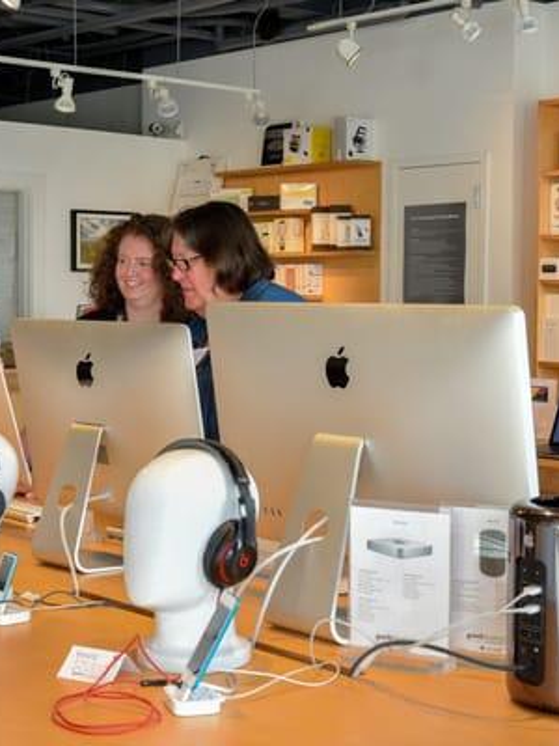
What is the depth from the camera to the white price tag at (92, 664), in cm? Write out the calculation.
Opposite edges: (63, 659), (123, 668)
Physical size across the line of sight ≈ 8.4 cm
Apparent size = √((123 - 63)² + (668 - 659)²) = 61 px
Focal length ≈ 1440 px
Depth = focal length × physical size / apparent size = 1440 × 8.4 / 61 = 198.3 cm
